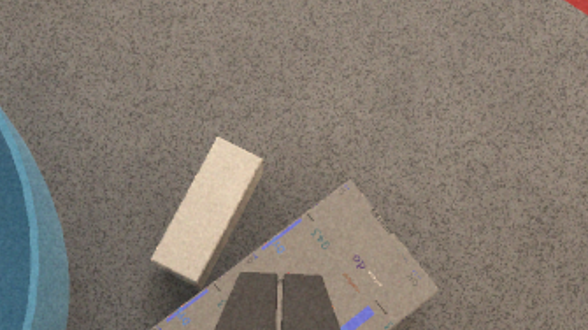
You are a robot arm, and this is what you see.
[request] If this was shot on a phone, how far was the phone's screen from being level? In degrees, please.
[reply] 15°.
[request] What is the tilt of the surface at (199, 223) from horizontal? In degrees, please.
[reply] 0°.
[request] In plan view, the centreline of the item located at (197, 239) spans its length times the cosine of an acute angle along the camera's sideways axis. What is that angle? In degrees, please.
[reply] 63°.
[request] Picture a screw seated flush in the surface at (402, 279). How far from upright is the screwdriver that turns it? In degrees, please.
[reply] 0°.
